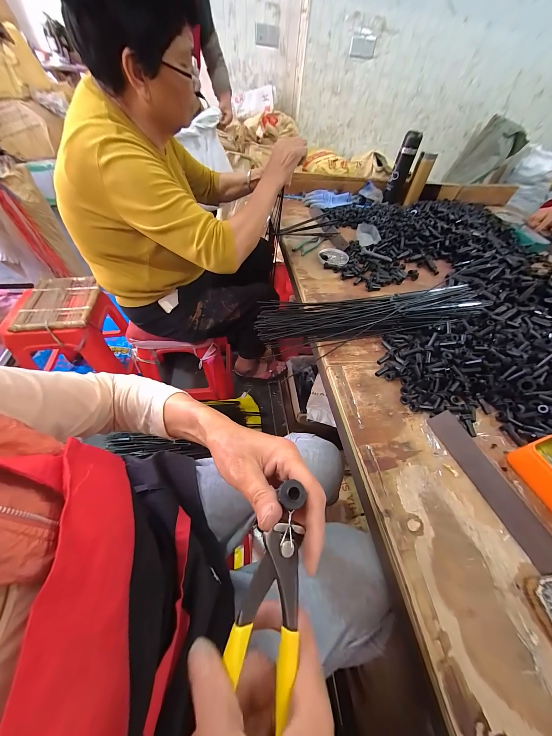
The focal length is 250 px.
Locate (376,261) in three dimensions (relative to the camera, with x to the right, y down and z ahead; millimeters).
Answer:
(288, -305, 717)

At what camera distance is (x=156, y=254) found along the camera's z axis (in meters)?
0.672

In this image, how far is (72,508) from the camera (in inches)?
7.41

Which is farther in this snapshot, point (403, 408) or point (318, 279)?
point (318, 279)

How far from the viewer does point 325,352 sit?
0.517 metres

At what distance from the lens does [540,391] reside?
0.441 m

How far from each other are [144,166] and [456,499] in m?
0.773

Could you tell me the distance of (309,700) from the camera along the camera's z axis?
143mm

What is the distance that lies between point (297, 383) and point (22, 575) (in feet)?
3.363

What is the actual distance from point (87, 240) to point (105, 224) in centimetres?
9.2

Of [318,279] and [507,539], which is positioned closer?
[507,539]

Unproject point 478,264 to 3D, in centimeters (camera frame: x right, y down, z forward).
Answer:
(59.6, -30.6, 73.3)

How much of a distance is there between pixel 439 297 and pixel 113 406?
692 millimetres

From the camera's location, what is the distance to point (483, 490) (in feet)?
1.194

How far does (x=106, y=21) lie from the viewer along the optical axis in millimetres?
412

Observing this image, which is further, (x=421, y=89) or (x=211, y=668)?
(x=421, y=89)

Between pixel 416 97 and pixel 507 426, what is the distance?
2.606 metres

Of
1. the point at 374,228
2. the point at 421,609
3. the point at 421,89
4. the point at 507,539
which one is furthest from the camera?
the point at 421,89

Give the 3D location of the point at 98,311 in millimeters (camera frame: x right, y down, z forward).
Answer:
(-786, -250, 1104)

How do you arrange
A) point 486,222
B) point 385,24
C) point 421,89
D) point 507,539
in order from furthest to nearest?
point 421,89, point 385,24, point 486,222, point 507,539

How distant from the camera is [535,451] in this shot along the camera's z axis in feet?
1.222

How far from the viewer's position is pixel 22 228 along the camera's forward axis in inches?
49.06

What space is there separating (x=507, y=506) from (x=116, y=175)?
862 millimetres
